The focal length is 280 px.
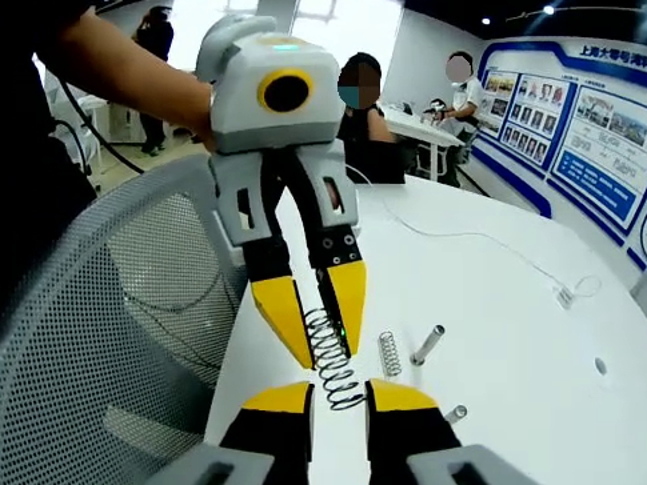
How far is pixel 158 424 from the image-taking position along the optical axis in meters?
0.182

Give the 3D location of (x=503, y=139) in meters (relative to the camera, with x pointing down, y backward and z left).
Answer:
(-1.398, -2.987, -2.355)

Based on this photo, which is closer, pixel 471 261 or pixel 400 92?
pixel 471 261

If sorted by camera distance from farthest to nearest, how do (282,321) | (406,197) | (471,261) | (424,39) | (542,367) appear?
(424,39) > (406,197) > (471,261) > (542,367) > (282,321)

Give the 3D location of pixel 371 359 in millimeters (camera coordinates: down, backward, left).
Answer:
(124, -277, -50)

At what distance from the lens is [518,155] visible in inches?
106.01

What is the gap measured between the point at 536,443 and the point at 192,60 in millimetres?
5409

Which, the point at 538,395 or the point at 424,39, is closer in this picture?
the point at 538,395

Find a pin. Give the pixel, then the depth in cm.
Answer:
[427, 343], 25.8 cm

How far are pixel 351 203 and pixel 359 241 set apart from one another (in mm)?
310

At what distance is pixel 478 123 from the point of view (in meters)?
2.312

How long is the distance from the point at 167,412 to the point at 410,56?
191.01 inches

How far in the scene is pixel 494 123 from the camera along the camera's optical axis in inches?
126.17

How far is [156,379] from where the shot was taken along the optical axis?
0.204 m

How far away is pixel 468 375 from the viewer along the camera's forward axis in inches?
10.55

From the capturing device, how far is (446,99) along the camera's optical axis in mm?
3884

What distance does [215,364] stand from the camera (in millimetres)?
284

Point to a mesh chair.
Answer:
(108, 359)

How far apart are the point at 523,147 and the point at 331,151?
352.8 cm
